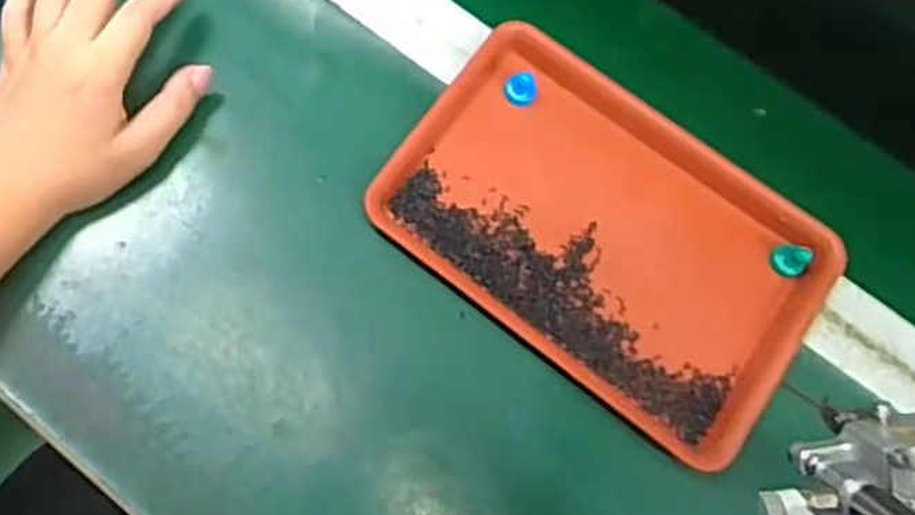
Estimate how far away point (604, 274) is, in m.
0.480
